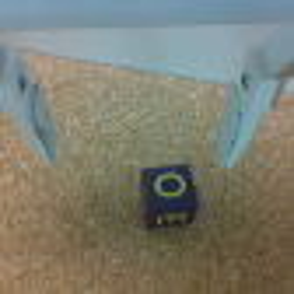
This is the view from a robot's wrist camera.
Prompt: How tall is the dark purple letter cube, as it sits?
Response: Approximately 35 mm.

